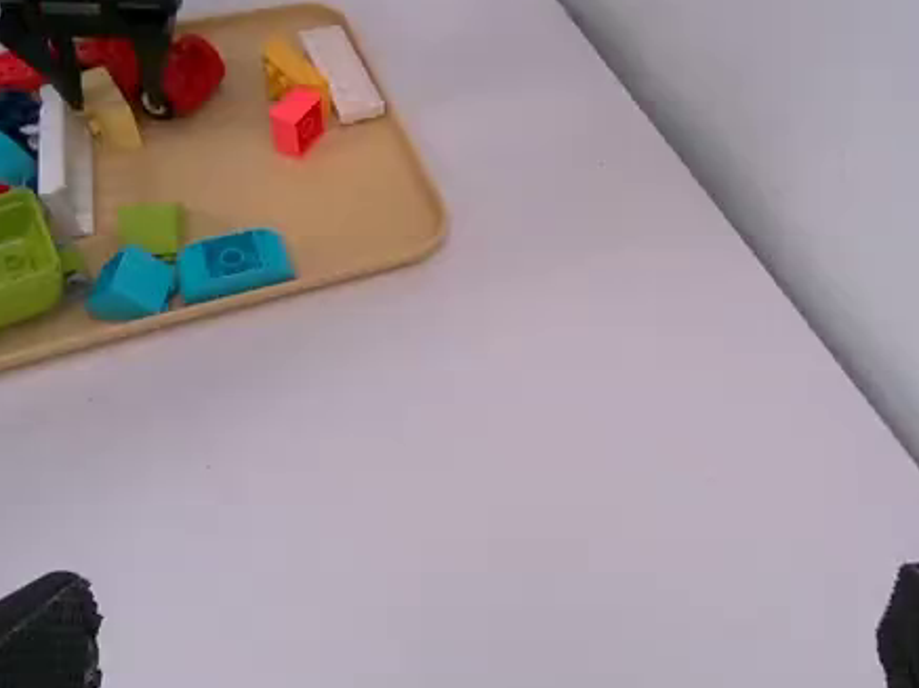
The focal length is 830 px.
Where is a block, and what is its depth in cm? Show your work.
Position in the image: (135, 287)
Opposite edges: (99, 274), (166, 308)
Size in the image = sqrt((166 - 99)**2 + (308 - 274)**2) = 75 px
Actual size ~ 4.1 cm
Depth = focal length * actual size / size in the image = 830 * 4.1 / 75 = 45.4 cm
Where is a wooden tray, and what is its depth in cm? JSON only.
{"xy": [358, 209], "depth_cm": 52.0}
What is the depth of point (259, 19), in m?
0.625
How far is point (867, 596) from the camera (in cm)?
39.7
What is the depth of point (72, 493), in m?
0.396
